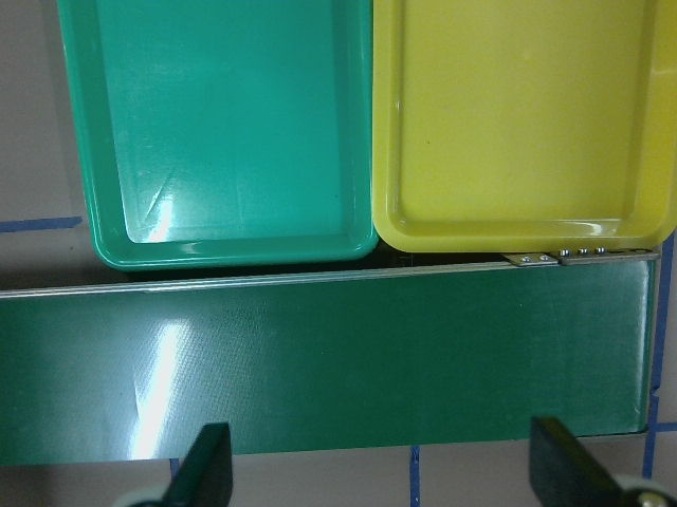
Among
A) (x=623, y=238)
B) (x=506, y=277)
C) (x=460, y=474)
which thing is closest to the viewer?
(x=506, y=277)

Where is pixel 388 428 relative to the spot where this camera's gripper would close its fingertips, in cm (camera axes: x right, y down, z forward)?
(2.9, 8.9, 25.3)

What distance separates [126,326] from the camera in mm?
396

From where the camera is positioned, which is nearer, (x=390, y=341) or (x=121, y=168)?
(x=390, y=341)

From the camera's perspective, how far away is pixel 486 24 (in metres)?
0.41

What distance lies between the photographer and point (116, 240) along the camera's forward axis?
43.9 cm

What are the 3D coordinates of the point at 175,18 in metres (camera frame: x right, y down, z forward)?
(-0.139, -0.198, 0.412)

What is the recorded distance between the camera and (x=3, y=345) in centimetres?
39.9

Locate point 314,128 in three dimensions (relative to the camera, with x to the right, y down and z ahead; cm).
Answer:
(-2.3, -10.9, 42.9)

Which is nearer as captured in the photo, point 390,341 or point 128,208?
point 390,341

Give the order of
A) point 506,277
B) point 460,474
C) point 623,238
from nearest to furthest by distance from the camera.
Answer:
point 506,277
point 623,238
point 460,474

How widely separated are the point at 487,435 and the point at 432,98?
0.29 m

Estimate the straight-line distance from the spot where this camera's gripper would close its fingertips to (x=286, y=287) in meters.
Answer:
0.24

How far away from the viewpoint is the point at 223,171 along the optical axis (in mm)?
437

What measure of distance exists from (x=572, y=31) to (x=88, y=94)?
40.9 cm

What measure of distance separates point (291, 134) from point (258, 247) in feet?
0.34

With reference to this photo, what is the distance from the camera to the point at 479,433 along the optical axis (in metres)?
0.41

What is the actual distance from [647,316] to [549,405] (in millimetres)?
107

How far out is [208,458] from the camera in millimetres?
123

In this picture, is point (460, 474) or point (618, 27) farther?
point (460, 474)

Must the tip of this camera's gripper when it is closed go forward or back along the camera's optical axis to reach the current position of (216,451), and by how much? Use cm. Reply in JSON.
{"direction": "back", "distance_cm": 3.0}

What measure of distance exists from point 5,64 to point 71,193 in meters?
0.12

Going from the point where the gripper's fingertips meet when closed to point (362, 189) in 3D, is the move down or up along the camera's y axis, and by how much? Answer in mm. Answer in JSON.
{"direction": "up", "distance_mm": 114}

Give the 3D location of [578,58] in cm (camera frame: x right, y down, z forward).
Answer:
(20.1, -16.6, 41.6)

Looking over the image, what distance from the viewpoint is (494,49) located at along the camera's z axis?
414 mm

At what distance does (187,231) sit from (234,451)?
19.7 centimetres

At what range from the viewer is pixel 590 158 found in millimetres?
434
